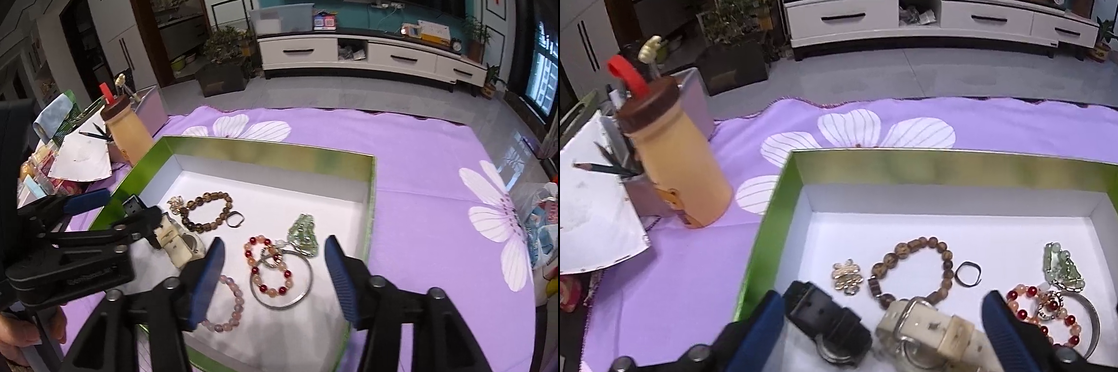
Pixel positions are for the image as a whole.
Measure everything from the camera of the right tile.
The gold brooch at 847,277: how wide? Spell it out. -> Two centimetres.
Along the viewing direction, how far away is the green-walled box at 766,240? Spell it out. -> Seventeen centimetres.
Give me the depth of the purple flowered cloth at 687,274. Spell it out. -> Twenty-two centimetres.
